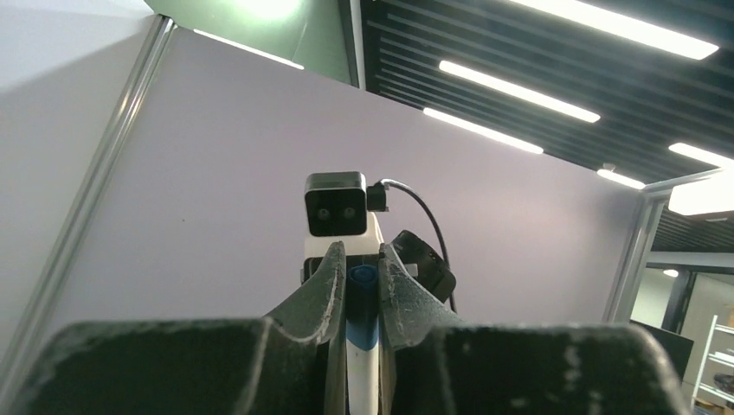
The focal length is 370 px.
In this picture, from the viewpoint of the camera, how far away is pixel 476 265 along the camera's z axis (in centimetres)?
70.1

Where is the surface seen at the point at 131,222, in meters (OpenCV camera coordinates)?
(-0.475, 0.027, 0.737)

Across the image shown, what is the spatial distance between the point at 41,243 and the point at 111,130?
240mm

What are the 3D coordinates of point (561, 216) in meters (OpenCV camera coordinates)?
(0.367, 0.014, 0.706)

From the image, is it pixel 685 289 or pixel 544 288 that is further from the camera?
pixel 685 289

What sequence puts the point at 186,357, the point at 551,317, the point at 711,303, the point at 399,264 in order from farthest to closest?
the point at 711,303 → the point at 551,317 → the point at 399,264 → the point at 186,357

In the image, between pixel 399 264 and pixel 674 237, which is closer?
pixel 399 264

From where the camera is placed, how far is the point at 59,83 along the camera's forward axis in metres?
0.61

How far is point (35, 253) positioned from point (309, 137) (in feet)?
1.78

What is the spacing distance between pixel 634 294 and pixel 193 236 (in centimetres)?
84.9

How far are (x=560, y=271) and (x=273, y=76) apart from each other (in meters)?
0.68

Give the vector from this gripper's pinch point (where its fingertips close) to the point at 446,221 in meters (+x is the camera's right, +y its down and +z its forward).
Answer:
(0.149, 0.007, 0.560)

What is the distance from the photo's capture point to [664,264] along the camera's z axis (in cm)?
353.4

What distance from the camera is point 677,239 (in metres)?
3.53

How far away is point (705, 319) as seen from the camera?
11.226 feet

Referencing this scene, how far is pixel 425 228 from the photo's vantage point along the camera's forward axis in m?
0.71

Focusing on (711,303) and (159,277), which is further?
(711,303)

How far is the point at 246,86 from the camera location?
74.5cm

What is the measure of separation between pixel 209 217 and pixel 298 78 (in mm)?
328

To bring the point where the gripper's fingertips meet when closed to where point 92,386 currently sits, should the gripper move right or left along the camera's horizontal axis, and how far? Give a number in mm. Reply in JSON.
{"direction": "left", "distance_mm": 22}

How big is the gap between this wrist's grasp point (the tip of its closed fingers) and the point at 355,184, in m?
0.11

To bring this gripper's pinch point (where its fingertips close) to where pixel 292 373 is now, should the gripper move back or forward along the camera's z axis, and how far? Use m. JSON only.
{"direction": "back", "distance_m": 0.101}

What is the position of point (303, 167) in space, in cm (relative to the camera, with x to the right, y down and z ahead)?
(-12.9, -8.2, 73.2)

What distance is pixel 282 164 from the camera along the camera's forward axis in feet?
2.41

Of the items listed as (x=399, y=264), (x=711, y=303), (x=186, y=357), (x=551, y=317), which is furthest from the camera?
(x=711, y=303)

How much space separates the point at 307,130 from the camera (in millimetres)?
735

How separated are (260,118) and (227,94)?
3.37 inches
